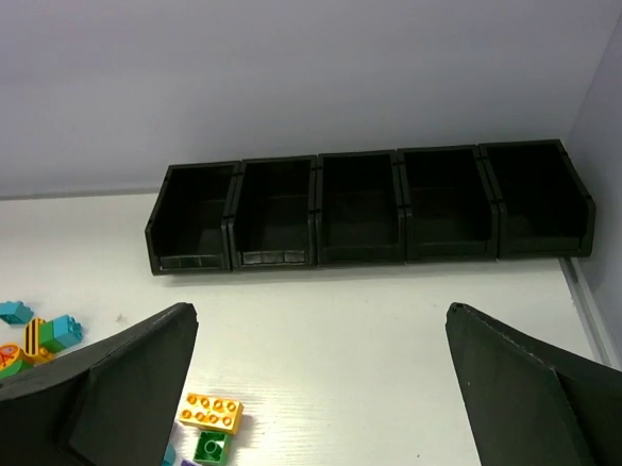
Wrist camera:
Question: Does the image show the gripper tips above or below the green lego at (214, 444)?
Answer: above

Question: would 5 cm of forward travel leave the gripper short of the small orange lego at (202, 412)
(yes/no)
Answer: yes

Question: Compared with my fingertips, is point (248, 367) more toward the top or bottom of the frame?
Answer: bottom

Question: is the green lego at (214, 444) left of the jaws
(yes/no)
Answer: yes

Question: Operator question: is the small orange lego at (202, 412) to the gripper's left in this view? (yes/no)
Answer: yes

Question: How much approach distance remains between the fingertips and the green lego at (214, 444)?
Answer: around 6.0 cm

